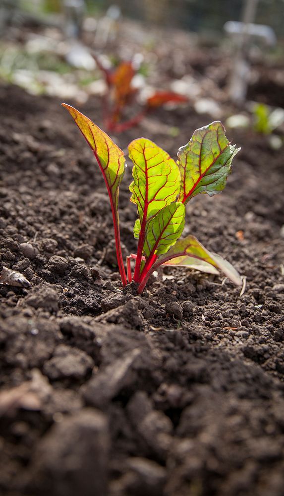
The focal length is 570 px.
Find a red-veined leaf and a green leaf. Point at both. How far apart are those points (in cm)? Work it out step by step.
Red-veined leaf: pixel (106, 167), depth ≈ 35.4 cm
Green leaf: pixel (152, 178), depth ≈ 34.3 cm
Gap in the image plane ≈ 3.0 cm
Depth gap = 35.4 − 34.3 = 1.1 cm
Distance = √(gap in the image plane² + depth gap²) = √(3.0² + 1.1²) = 3.2 cm
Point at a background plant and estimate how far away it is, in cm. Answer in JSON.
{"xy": [128, 96], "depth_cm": 70.1}
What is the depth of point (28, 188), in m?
0.497
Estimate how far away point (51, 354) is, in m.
0.310
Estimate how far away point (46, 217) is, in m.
0.456
